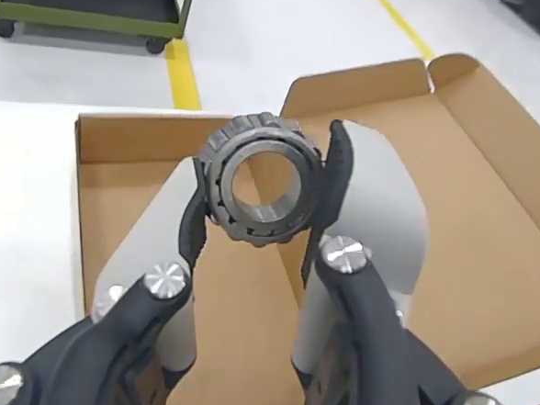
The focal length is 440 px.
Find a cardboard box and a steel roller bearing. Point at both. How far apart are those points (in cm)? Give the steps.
Cardboard box: at (534, 274), depth ≈ 37.7 cm
Steel roller bearing: at (248, 136), depth ≈ 11.9 cm
Gap across the image ≈ 27.8 cm
Depth gap = 37.7 − 11.9 = 25.8 cm
Straight-line distance = √(gap across the image² + depth gap²) = √(27.8² + 25.8²) = 37.9 cm
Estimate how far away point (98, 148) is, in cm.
47.1
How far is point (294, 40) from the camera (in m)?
1.931
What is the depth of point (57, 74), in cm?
144.0
